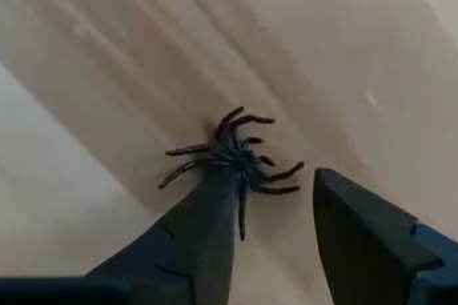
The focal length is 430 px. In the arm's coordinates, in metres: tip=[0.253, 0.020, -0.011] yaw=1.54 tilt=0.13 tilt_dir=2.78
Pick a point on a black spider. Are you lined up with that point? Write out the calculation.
Black spider: at (224, 153)
Spot straight below the gripper: (276, 178)
Gap right in the picture ≈ -0.014 m
Gap up in the picture ≈ 0.008 m
Picture right, in the arm's axes = (cos(yaw), sin(yaw)) = (cos(1.54), sin(1.54)) = (0.031, 1.000)
Picture up, in the arm's axes = (-sin(yaw), cos(yaw)) = (-1.000, 0.031)
Move = gap right · picture right + gap up · picture up = -0.014 · (0.031, 1.000) + 0.008 · (-1.000, 0.031) = (-0.008, -0.014) m
Goal = tip + move = (0.253, 0.020) + (-0.008, -0.014) = (0.245, 0.006) m
Length of the move = √((-0.008)² + (-0.014)²) = 0.016 m
Lined up (within 0.02 m)? 0.016 < 0.02, so yes
